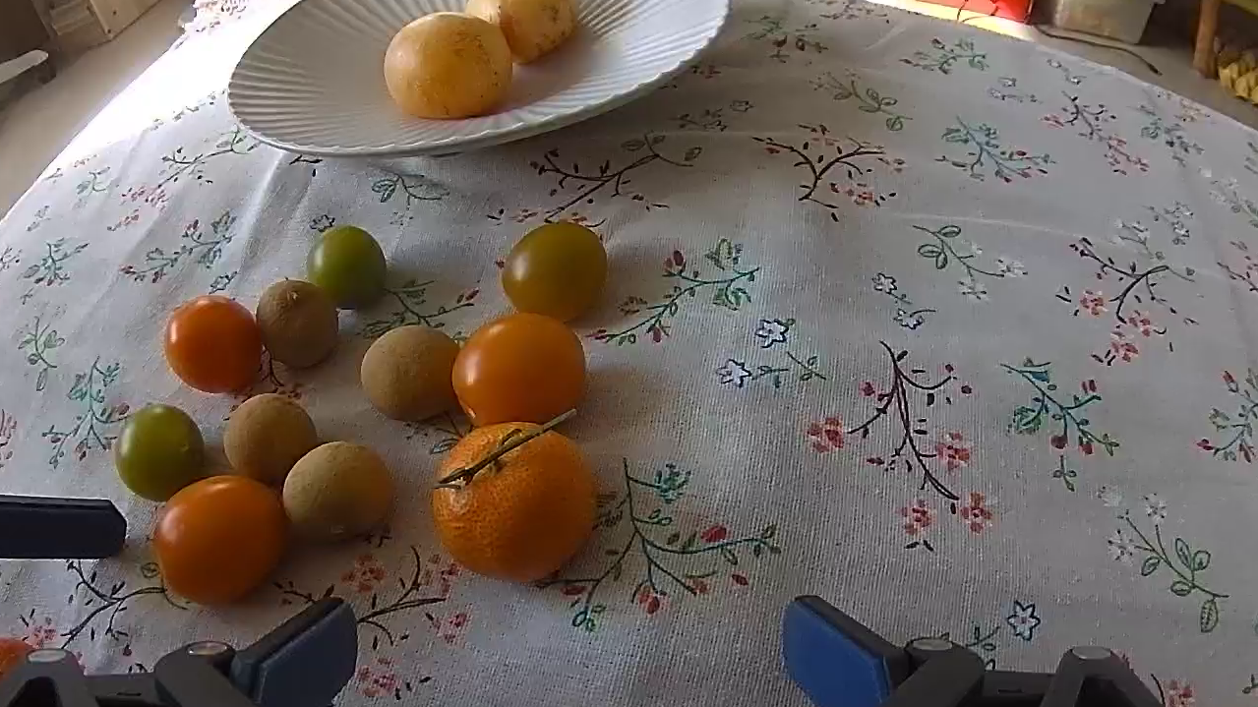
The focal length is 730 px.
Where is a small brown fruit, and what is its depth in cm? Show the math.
Location: (408, 365)
Endpoints: (405, 420), (411, 324)
Span in the image = √((411 - 405)² + (420 - 324)²) = 96 px
Real span ≈ 2.5 cm
Distance from the camera = focal length · real span / span in the image = 730 · 2.5 / 96 = 19.0 cm
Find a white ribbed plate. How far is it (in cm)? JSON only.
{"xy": [305, 89], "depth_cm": 26.2}
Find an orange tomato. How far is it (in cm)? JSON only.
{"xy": [217, 538], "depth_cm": 16.0}
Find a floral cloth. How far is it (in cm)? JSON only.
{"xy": [971, 338], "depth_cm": 18.6}
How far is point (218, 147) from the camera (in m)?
0.288
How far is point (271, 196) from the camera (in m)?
0.255
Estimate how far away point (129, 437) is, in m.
0.181
